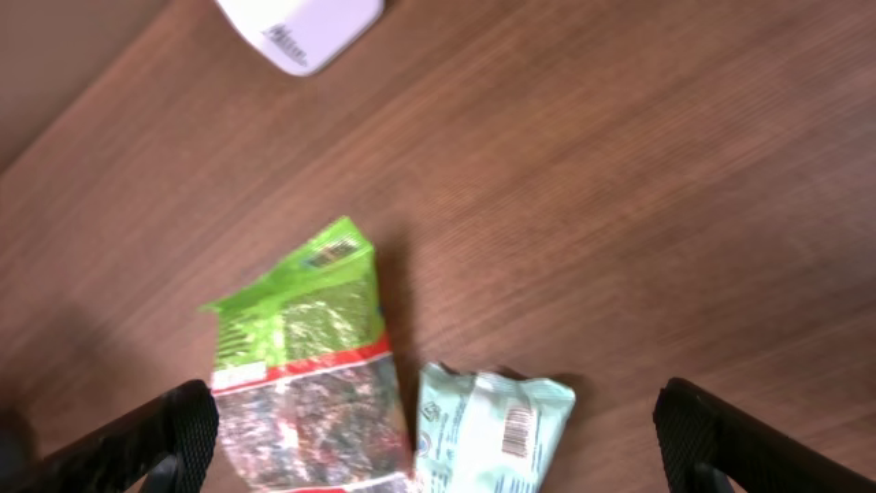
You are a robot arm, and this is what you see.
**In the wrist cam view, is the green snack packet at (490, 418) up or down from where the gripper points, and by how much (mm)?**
112 down

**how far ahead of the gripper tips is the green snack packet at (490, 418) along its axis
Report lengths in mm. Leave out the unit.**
100

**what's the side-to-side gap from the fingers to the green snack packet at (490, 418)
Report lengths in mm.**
28 to the right

